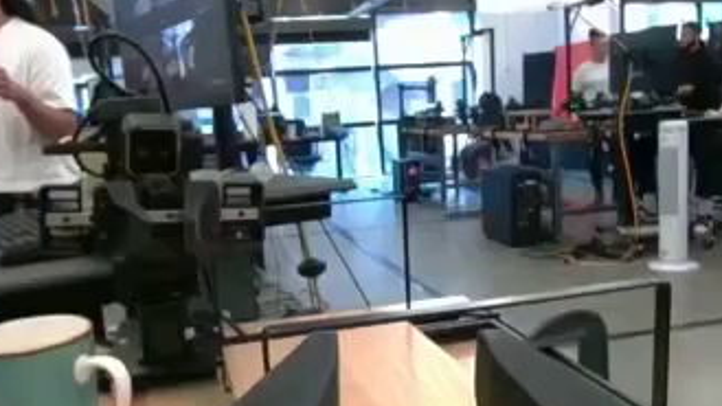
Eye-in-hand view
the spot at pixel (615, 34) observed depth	4.82 meters
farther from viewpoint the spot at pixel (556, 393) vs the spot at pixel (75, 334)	the spot at pixel (75, 334)
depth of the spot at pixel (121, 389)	0.53 meters
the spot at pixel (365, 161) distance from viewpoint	5.44 meters
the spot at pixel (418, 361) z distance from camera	0.64 meters
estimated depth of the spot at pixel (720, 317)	3.39 meters
